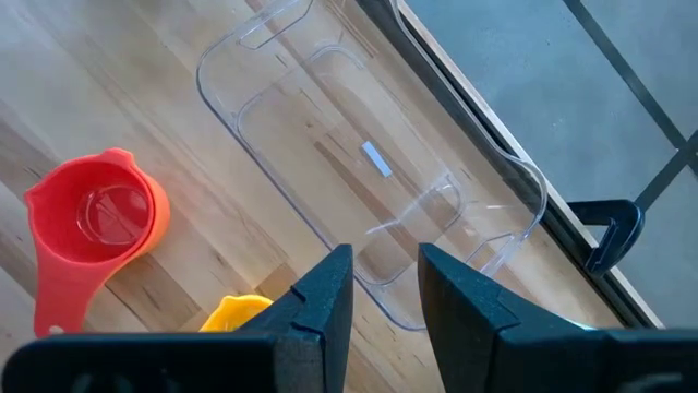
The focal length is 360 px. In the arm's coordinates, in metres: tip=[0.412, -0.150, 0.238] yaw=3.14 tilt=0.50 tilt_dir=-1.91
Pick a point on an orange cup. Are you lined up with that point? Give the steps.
Orange cup: at (98, 203)
Where the gripper would land: (321, 244)
Offset right in the picture ≈ -0.189 m
Offset up in the picture ≈ 0.035 m
Picture right, in the arm's axes = (cos(yaw), sin(yaw)) = (cos(3.14), sin(3.14)) = (-1.000, 0.002)
Picture up, in the arm's axes = (-sin(yaw), cos(yaw)) = (-0.002, -1.000)
Move = offset right * picture right + offset up * picture up = -0.189 * (-1.000, 0.002) + 0.035 * (-0.002, -1.000) = (0.189, -0.035) m
New position = tip + move = (0.412, -0.150) + (0.189, -0.035) = (0.601, -0.185) m
Length of the move = sqrt(0.189^2 + (-0.035)^2) = 0.192 m
Lined up (within 0.02 m)? 0.192 >= 0.02, so no
